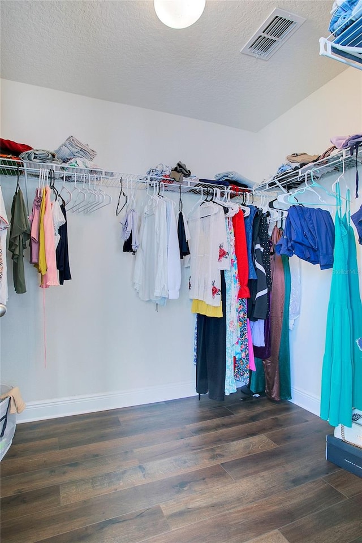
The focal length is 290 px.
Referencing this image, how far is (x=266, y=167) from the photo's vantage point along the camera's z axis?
9.81ft

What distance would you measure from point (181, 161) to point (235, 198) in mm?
615

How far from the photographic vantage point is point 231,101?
2537mm

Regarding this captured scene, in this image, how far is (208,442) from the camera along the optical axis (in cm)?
201

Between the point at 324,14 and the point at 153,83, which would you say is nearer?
the point at 324,14

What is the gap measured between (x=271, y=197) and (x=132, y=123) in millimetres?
1459

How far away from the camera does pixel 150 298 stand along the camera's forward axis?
8.03 ft

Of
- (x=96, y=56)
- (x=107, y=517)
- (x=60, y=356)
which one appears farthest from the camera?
(x=60, y=356)

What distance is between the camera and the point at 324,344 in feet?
7.82

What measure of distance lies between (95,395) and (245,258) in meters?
1.67

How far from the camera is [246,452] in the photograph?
1.90 m

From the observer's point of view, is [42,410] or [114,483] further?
[42,410]

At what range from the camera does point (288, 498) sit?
152cm

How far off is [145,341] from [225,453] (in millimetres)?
1103

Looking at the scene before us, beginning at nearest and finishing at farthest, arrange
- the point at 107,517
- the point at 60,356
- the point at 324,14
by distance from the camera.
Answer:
the point at 107,517
the point at 324,14
the point at 60,356

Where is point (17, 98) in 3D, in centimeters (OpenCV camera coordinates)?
(-127, -135, 229)

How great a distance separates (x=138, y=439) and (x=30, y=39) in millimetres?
2743

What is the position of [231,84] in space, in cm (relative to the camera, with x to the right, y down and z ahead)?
(39, -146, 231)

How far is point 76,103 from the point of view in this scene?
2.44 m

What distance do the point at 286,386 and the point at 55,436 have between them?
6.22ft

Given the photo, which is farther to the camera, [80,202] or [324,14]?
[80,202]

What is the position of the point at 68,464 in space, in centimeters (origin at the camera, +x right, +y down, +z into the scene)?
(-69, 117, 179)

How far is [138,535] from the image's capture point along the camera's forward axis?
1.31 meters
